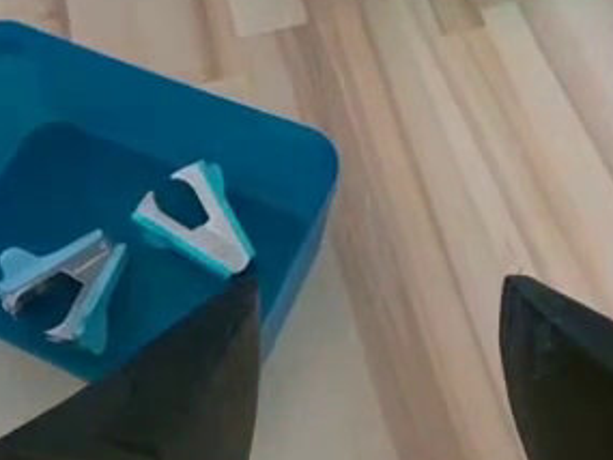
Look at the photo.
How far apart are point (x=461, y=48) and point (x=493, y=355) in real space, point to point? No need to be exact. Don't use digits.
one hundred seventy-two millimetres
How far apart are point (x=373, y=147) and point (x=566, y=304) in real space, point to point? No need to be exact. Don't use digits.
two hundred sixty-seven millimetres
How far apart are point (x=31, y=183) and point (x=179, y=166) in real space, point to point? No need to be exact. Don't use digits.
seventy-six millimetres
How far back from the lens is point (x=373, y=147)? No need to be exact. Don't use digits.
three hundred fifty-five millimetres
